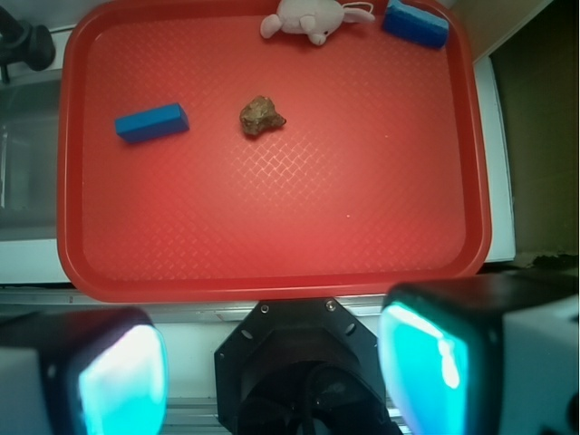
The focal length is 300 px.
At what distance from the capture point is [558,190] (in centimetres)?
23.8

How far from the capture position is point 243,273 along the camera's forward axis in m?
0.275

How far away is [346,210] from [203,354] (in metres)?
0.188

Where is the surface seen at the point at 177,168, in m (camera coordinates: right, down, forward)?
(-0.093, -0.051, 0.281)

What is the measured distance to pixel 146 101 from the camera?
28.6 centimetres

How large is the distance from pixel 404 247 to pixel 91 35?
37.8 cm

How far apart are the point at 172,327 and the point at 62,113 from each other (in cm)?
22.5

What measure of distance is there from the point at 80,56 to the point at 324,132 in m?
0.256

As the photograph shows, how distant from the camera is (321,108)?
11.41 inches

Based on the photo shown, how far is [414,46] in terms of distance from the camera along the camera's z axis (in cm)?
29.7

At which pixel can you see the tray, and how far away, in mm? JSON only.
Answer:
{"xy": [273, 236], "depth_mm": 279}

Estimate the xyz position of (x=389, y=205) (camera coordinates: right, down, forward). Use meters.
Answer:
(0.109, -0.016, 0.284)

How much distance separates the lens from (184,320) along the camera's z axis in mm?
271

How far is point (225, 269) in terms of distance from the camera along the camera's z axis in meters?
0.275

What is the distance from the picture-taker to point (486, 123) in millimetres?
296

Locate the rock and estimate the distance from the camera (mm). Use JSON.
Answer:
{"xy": [262, 114], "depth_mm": 268}
